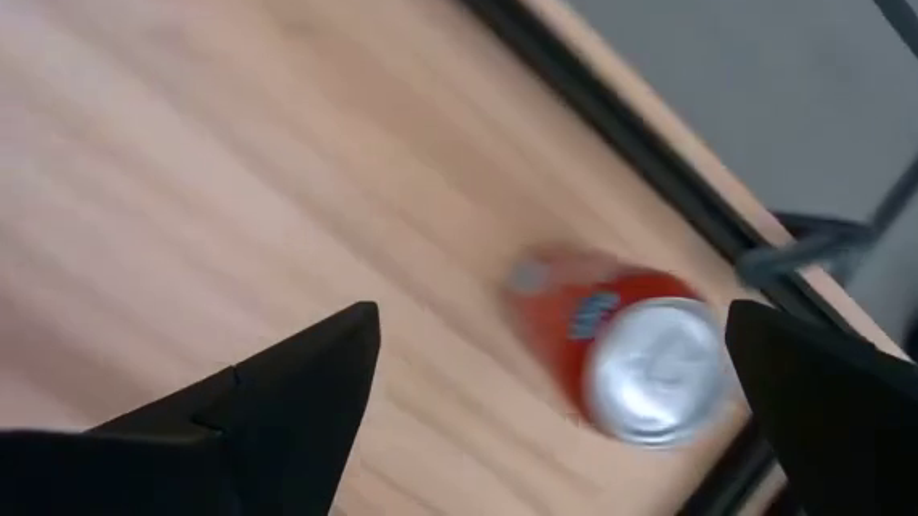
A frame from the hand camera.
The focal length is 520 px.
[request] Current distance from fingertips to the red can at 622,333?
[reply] The red can at 622,333 is 7.3 cm away.
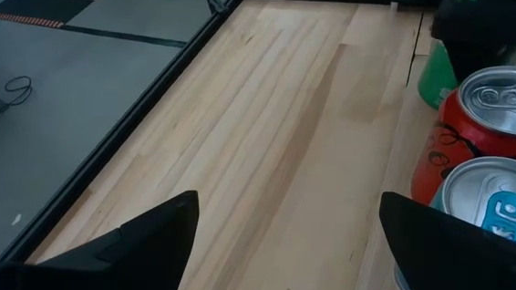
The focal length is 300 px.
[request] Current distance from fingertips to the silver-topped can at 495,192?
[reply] The silver-topped can at 495,192 is 9.4 cm away.
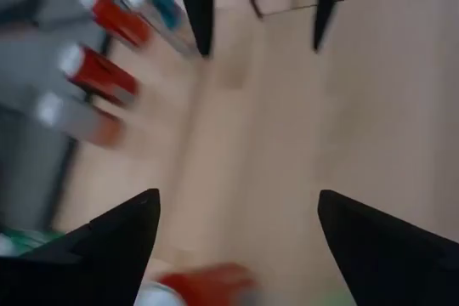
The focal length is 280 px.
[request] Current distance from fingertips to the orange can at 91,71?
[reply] The orange can at 91,71 is 40.4 cm away.
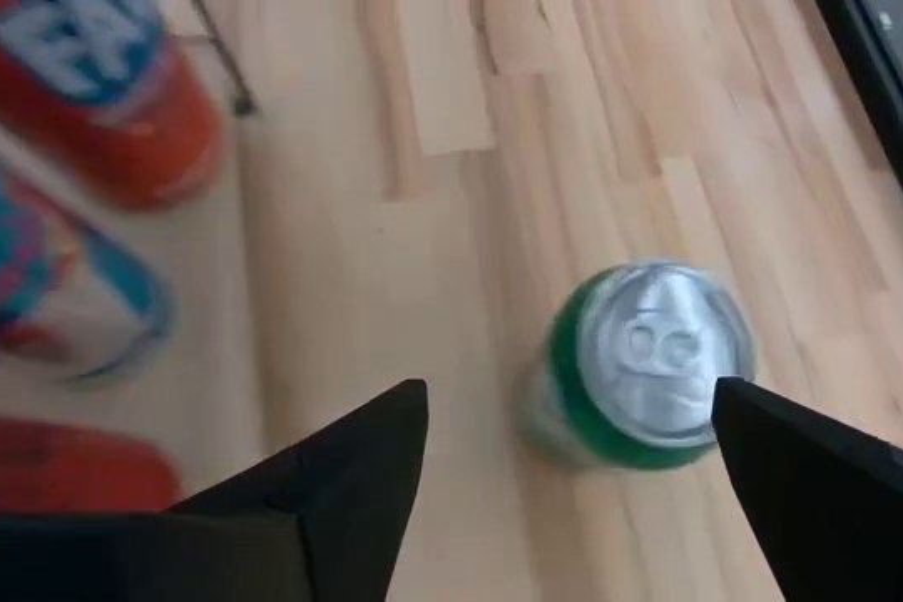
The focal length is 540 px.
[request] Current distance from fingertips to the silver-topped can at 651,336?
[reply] The silver-topped can at 651,336 is 5.4 cm away.
